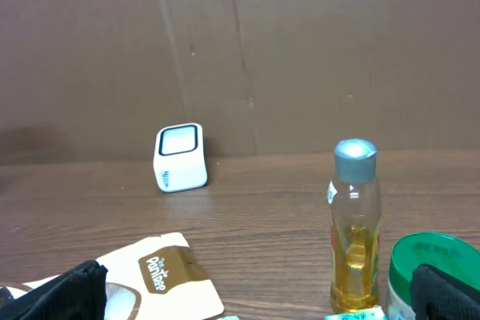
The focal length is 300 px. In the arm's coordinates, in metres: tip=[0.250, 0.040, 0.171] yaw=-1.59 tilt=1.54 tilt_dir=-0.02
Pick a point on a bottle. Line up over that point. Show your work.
Bottle: at (355, 191)
Where the gripper would land: below the picture
Offset right in the picture ≈ 0.062 m
Offset up in the picture ≈ 0.129 m
Picture right, in the arm's axes = (cos(yaw), sin(yaw)) = (cos(-1.59), sin(-1.59)) = (-0.019, -1.000)
Picture up, in the arm's axes = (-sin(yaw), cos(yaw)) = (1.000, -0.019)
Move = offset right · picture right + offset up · picture up = 0.062 · (-0.019, -1.000) + 0.129 · (1.000, -0.019) = (0.128, -0.064) m
New position = tip + move = (0.250, 0.040) + (0.128, -0.064) = (0.378, -0.024) m
Length of the move = √(0.128² + (-0.064)²) = 0.143 m
Lined up already (within 0.02 m)? 0.143 ≥ 0.02, so no
